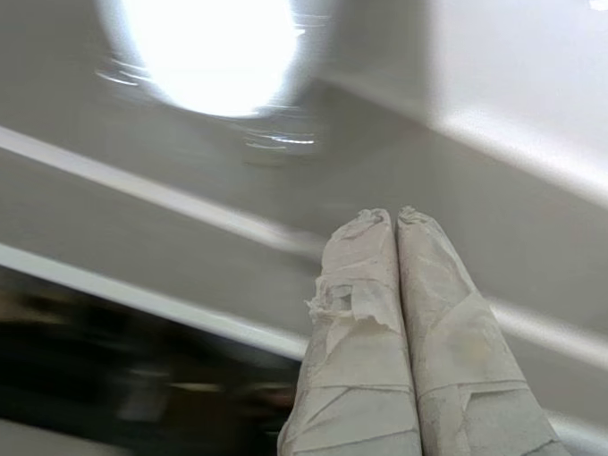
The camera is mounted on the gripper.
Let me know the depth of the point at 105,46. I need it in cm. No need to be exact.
Depth: 36 centimeters.
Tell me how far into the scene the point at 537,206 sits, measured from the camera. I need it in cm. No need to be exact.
Looks like 40 centimeters.
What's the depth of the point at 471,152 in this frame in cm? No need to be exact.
Estimated at 41 centimeters.
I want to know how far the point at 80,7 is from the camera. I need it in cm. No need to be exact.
It's roughly 37 centimeters from the lens.
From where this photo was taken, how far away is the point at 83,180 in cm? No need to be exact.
The depth is 31 centimeters.
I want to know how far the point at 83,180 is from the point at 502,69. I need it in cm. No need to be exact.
Roughly 27 centimeters.
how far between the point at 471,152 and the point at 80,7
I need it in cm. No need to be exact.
My estimate is 27 centimeters.
